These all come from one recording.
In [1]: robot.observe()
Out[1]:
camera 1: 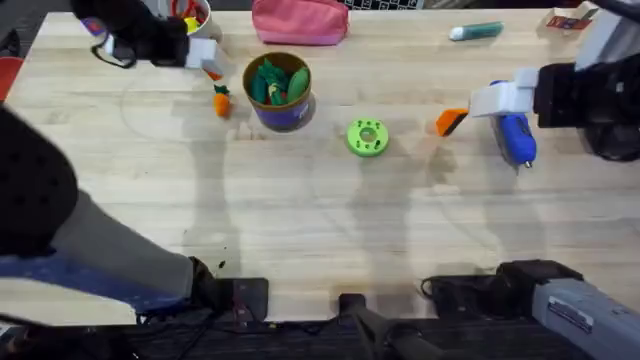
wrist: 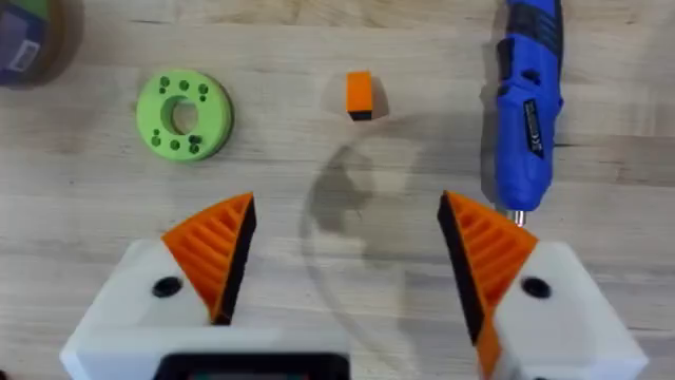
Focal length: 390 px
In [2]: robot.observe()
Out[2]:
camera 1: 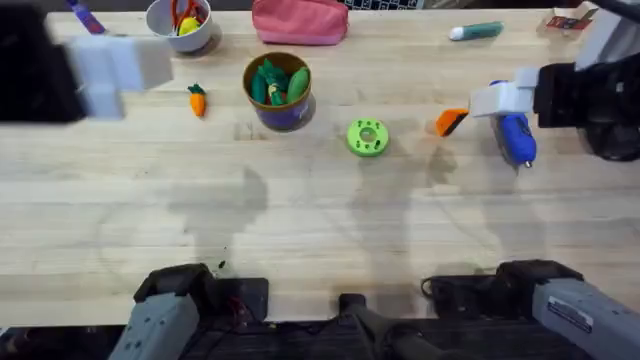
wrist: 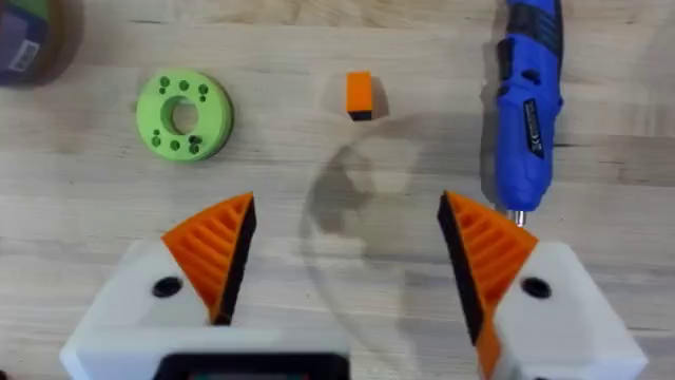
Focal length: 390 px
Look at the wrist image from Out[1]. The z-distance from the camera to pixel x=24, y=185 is 16.1 inches.
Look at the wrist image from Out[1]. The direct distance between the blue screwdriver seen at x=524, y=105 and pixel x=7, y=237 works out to 21.1 inches.
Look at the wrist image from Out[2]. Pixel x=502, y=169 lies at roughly 13.3 inches from the camera.
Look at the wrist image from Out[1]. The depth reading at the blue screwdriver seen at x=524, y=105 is 12.8 inches.
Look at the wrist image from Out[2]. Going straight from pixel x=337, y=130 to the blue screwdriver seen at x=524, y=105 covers 6.6 inches.
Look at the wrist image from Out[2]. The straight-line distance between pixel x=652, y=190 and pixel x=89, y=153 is 21.9 inches.
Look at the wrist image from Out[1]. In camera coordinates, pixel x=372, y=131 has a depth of 14.8 inches.
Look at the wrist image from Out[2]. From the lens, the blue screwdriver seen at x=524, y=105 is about 12.8 inches away.
